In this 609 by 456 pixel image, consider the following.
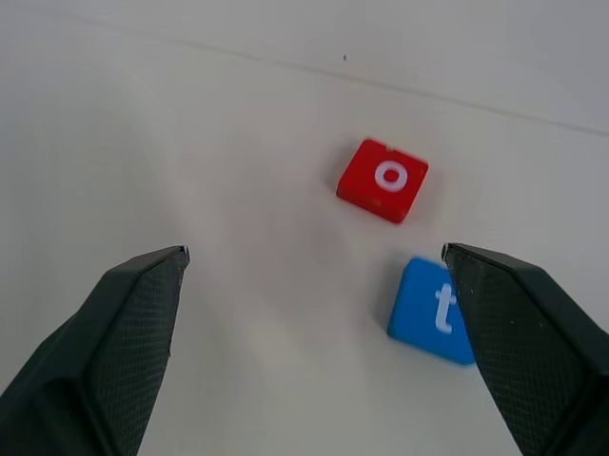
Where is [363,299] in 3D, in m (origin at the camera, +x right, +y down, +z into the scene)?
(0.027, 0.030, 0.158)

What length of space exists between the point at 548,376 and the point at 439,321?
3.27 inches

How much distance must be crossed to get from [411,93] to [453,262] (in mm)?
140

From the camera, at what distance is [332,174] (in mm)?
186

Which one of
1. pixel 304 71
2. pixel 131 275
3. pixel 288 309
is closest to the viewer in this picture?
pixel 131 275

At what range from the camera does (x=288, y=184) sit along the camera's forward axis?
184 millimetres

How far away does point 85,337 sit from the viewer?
0.060 m

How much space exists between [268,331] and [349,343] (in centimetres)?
3.3

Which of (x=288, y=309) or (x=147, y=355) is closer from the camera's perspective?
(x=147, y=355)

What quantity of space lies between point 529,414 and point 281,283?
0.351 ft

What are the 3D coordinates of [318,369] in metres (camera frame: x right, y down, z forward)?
(0.007, 0.055, 0.144)

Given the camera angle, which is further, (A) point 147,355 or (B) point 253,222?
(B) point 253,222

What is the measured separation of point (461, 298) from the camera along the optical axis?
3.79 inches

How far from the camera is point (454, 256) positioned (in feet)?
0.329

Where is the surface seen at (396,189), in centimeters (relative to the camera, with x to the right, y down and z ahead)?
(4.4, -1.7, 17.1)

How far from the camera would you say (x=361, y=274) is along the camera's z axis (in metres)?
0.163

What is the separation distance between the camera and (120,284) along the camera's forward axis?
0.233 feet

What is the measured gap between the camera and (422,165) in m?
0.174

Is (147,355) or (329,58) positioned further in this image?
(329,58)

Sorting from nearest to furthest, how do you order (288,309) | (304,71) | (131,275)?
1. (131,275)
2. (288,309)
3. (304,71)

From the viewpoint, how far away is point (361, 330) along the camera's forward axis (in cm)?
15.2

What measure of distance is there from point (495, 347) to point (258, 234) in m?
0.114
